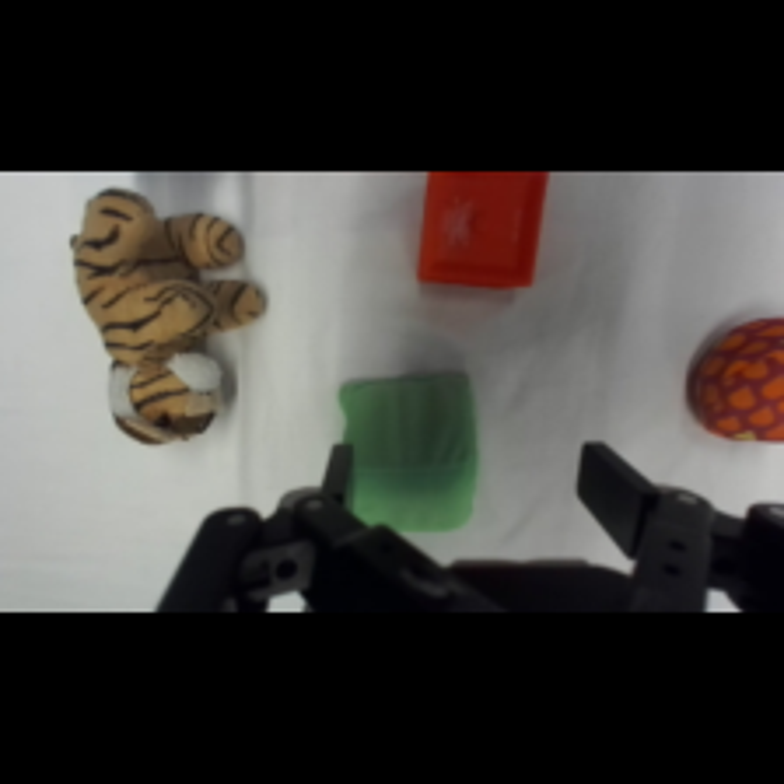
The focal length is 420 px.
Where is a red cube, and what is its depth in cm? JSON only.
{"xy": [477, 229], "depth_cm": 20.3}
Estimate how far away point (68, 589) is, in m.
0.324
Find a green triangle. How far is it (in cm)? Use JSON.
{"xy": [407, 449], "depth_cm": 23.7}
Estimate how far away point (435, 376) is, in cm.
26.7
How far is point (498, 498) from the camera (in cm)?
28.5
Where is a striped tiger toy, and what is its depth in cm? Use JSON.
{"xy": [159, 313], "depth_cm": 21.1}
